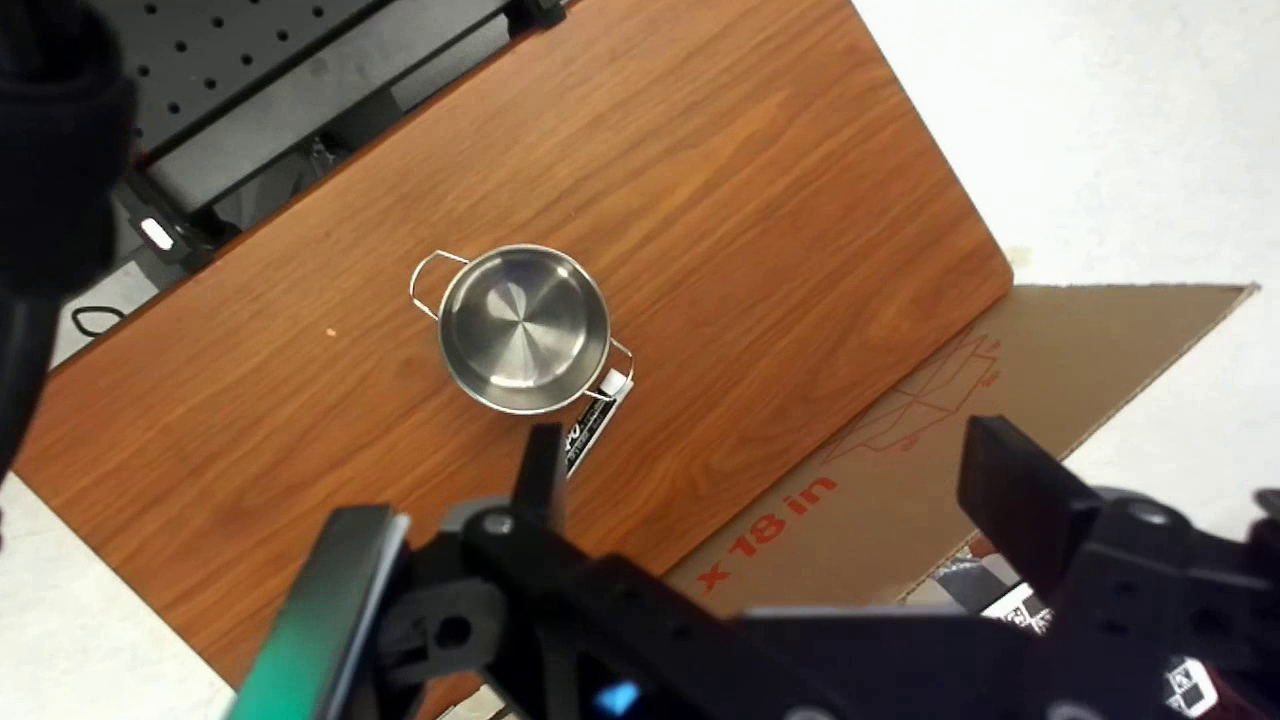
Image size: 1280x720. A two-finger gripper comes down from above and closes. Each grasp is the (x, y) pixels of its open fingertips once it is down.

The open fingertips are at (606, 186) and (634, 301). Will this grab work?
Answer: No

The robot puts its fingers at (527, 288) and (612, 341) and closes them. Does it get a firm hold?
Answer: No

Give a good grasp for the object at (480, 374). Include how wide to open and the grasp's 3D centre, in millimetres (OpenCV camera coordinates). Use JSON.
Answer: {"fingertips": [[521, 328], [618, 302]], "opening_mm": 59, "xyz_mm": [-41, -28, 432]}

